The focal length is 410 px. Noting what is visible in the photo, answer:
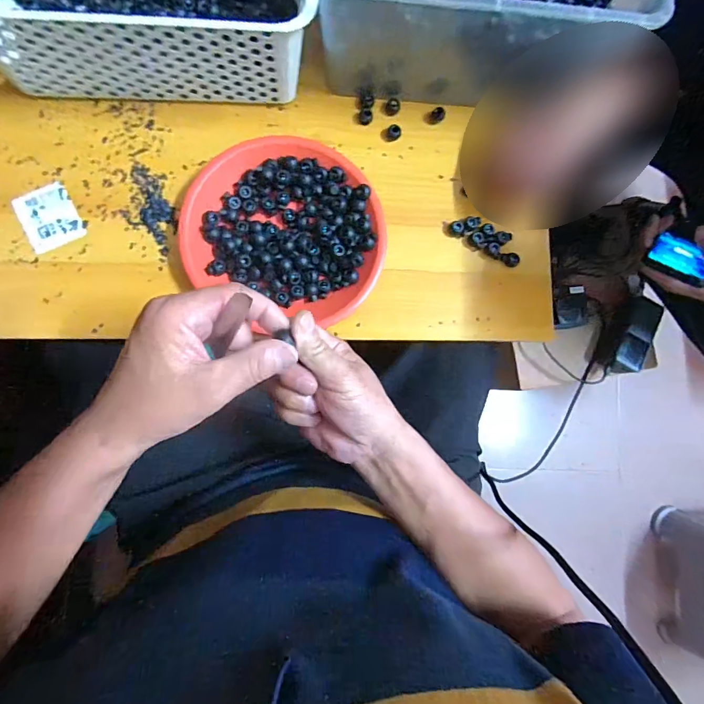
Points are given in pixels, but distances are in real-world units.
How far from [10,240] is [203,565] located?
0.352 metres

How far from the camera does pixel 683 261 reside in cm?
50.4

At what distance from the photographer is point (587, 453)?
1014 millimetres

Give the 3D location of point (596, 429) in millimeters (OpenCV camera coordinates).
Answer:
(584, 185, 986)

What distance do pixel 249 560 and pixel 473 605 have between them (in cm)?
18.5

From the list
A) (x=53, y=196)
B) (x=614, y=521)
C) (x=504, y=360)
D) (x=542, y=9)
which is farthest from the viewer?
(x=614, y=521)

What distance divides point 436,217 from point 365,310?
13.0cm

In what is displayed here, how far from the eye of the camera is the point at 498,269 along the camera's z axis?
448 millimetres

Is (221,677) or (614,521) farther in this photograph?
(614,521)

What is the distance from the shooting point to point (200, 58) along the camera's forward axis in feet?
1.190

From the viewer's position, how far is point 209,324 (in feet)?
0.855

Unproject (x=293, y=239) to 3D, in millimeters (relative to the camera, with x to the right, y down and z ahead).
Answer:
(-58, -111, 406)

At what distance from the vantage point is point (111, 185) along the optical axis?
0.413m

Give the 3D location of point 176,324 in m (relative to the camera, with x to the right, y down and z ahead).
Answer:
(-0.103, -0.016, 0.243)

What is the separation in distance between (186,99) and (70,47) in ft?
0.321

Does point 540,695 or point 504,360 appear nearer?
point 540,695

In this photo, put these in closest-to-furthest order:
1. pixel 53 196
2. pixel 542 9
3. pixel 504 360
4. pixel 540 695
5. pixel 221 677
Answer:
pixel 540 695 → pixel 221 677 → pixel 542 9 → pixel 53 196 → pixel 504 360

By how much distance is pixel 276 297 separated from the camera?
0.410 m

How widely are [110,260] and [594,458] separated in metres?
1.081

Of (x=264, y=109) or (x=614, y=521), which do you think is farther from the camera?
(x=614, y=521)

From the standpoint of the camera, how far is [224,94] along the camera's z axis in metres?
0.415

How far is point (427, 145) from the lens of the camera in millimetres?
457

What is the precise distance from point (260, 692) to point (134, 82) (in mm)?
515
